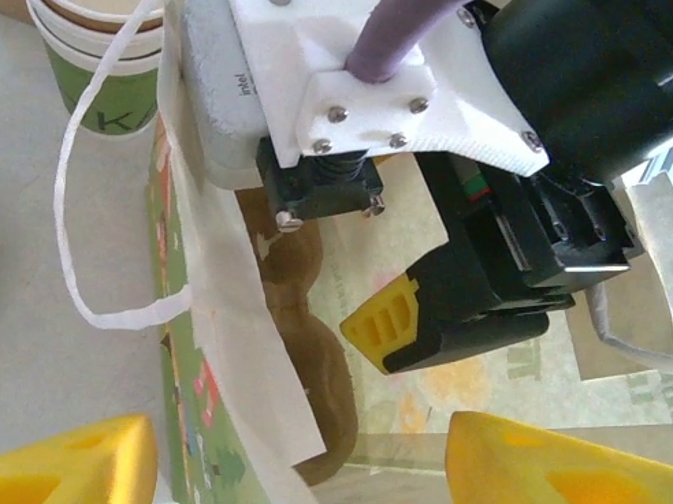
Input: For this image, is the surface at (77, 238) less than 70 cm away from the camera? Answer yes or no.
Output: Yes.
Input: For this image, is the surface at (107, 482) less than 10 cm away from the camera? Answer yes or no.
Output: Yes.
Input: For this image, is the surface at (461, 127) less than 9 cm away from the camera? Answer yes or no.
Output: No.
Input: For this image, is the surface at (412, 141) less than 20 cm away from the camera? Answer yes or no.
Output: Yes.
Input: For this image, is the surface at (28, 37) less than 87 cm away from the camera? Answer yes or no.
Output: Yes.
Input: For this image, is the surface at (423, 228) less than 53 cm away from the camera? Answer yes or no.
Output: Yes.
